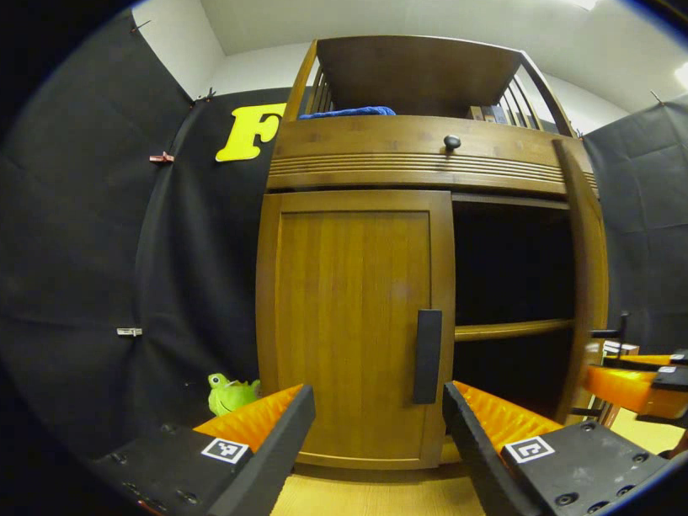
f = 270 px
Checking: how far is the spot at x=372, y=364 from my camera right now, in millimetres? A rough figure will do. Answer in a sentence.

I'd say 347mm.

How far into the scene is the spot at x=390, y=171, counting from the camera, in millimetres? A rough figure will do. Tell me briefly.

Approximately 366mm.

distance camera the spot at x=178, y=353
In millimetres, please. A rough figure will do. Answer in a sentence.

I'd say 812mm.

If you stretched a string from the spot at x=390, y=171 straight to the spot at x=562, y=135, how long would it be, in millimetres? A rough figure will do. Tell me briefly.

Close to 398mm.

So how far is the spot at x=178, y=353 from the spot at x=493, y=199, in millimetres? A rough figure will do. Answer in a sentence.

They're about 1085mm apart.

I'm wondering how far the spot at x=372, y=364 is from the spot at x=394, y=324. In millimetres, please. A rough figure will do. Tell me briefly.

Approximately 72mm.

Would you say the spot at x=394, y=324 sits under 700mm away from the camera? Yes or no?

Yes

